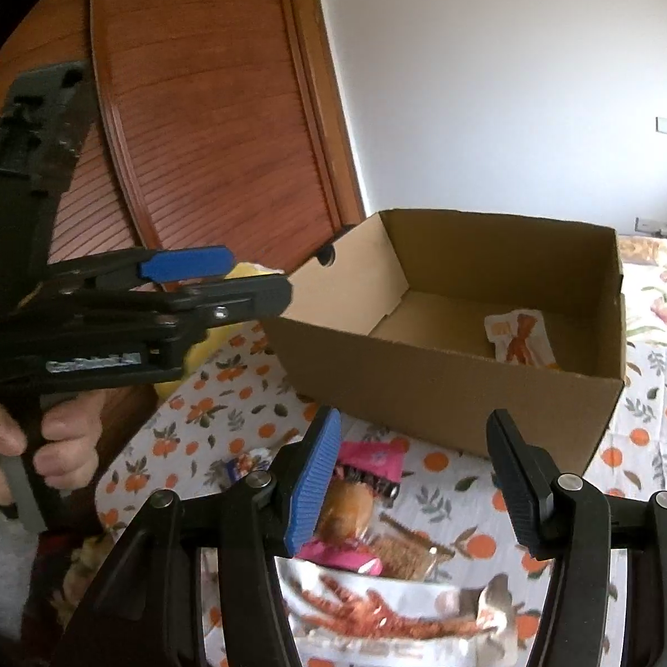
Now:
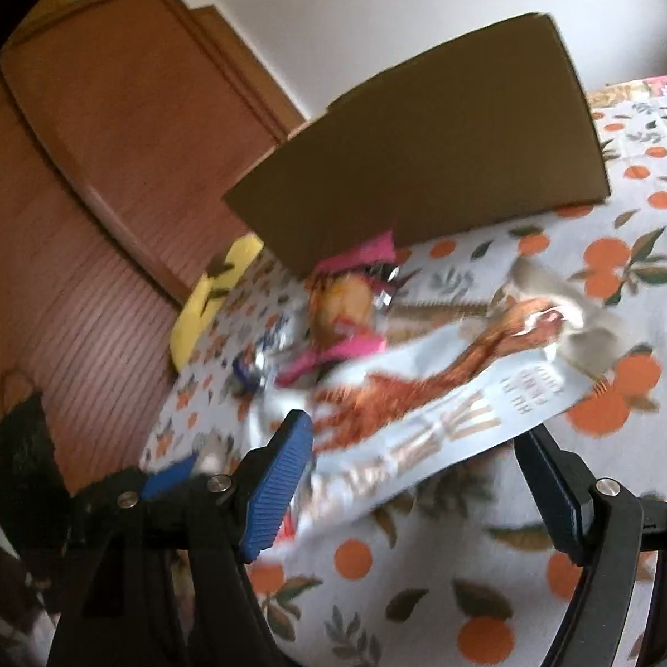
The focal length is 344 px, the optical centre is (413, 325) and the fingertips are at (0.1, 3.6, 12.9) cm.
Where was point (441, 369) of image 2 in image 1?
[410, 616]
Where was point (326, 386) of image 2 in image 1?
[337, 580]
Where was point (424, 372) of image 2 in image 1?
[401, 611]
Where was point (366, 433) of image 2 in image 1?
[354, 635]
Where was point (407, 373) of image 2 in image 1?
[391, 605]
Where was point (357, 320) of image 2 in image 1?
[362, 534]
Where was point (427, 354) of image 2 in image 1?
[408, 599]
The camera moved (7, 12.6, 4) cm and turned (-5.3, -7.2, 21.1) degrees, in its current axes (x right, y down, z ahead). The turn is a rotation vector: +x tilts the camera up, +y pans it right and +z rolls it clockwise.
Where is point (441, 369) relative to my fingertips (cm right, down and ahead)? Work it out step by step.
In image 1: (410, 616)
Lens distortion: too large to triangulate
Depth ≈ 12.9 cm
Right of the camera = (x - centre x) · depth / focal length = (441 - 413) · 12.9 / 344 = 1.1 cm
Down from the camera = (y - centre y) · depth / focal length = (369 - 325) · 12.9 / 344 = 1.7 cm
From the fingertips = (right, down, depth) - fingertips = (1.1, 1.7, 12.9) - (0.1, 3.6, 12.9) = (1.0, -1.9, 0.0) cm
Between the fingers? no
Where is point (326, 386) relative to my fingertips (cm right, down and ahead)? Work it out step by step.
In image 1: (337, 580)
Lens distortion: too large to triangulate
Depth ≈ 14.6 cm
Right of the camera ≈ -3.8 cm
Down from the camera ≈ 2.7 cm
From the fingertips = (right, down, depth) - fingertips = (-3.8, 2.7, 14.6) - (0.1, 3.6, 12.9) = (-3.9, -0.9, 1.7) cm
Between the fingers? no
